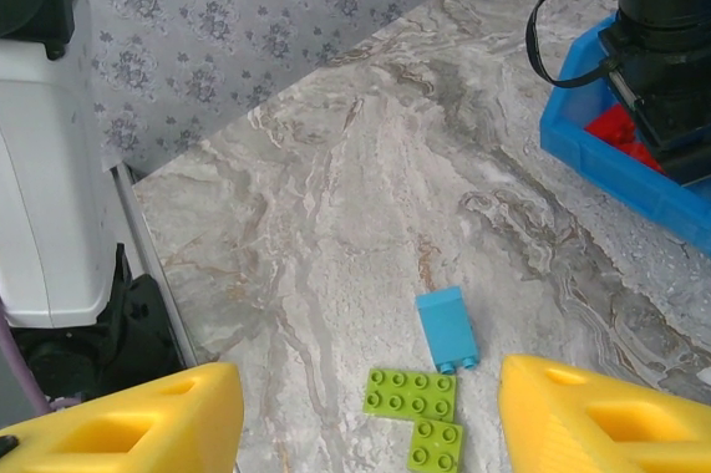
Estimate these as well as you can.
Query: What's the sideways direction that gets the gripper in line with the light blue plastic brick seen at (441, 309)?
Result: right
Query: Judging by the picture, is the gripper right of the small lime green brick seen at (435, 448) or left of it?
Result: left
